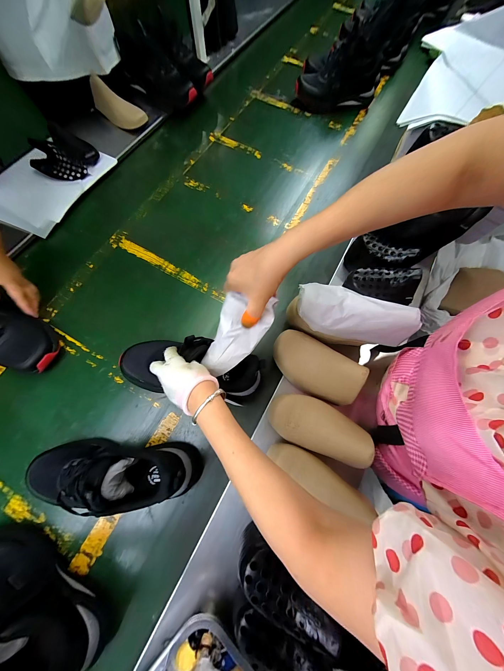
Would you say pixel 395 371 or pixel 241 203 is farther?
pixel 241 203

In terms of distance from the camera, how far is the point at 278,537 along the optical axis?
0.219 meters

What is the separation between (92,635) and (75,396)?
0.398 m

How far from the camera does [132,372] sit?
0.456 meters

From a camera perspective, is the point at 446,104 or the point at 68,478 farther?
the point at 446,104

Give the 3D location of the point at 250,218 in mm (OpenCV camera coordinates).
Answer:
(-5, -361, 693)

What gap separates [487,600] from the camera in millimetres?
110

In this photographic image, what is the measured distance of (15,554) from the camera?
386 millimetres

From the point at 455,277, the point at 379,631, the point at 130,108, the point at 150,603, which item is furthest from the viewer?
the point at 455,277

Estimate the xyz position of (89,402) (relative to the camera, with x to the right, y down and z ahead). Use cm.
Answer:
(-36.6, 15.1, 50.6)

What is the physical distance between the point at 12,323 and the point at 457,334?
78.1 cm

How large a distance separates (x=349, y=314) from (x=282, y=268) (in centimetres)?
20.5

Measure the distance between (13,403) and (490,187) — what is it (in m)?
0.870

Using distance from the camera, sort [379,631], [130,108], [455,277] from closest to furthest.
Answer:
[379,631]
[130,108]
[455,277]

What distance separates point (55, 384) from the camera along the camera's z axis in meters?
0.516

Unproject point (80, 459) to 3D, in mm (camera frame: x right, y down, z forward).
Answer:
(-300, 218, 393)

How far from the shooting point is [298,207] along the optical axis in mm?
706

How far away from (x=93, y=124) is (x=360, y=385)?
1266 mm

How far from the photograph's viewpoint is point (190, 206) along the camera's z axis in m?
0.707

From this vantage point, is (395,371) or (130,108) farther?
(130,108)

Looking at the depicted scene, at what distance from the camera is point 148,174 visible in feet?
2.719

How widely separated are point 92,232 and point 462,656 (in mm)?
1008

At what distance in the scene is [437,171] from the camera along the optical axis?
0.226 meters
